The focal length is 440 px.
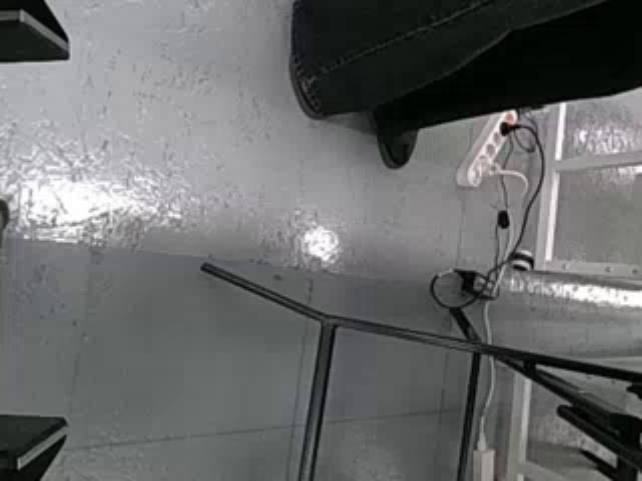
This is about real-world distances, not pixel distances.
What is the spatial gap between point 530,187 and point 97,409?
120.1 centimetres

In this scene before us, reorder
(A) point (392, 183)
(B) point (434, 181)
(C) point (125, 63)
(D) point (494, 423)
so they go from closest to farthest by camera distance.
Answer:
(C) point (125, 63) < (A) point (392, 183) < (B) point (434, 181) < (D) point (494, 423)

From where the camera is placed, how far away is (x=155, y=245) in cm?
67.5

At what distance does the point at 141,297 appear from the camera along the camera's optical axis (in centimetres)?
66.4

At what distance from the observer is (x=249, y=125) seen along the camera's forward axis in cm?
76.5

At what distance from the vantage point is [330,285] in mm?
873

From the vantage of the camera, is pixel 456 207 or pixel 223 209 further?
pixel 456 207

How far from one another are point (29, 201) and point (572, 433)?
165.6 centimetres

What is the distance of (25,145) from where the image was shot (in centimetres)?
57.0

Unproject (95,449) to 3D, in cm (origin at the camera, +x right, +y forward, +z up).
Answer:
(-34.0, 62.7, -31.7)

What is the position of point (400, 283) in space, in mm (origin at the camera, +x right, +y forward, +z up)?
(175, 986, -96)

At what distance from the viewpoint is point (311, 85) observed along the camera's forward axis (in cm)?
77.6

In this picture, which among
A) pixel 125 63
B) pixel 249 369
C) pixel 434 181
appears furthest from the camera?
pixel 434 181

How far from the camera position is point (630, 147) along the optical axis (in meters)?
1.64

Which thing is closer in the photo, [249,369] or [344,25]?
[344,25]

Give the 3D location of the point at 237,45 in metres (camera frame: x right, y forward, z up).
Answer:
(-0.146, 0.748, 0.343)

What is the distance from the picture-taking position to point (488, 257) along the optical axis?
1.17 meters

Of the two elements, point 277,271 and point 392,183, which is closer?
point 277,271

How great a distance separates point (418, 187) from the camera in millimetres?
1012

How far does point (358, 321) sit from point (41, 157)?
0.51 metres

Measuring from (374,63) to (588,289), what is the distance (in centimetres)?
121.5

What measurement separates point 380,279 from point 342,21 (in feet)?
1.69

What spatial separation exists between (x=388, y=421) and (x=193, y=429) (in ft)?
1.49
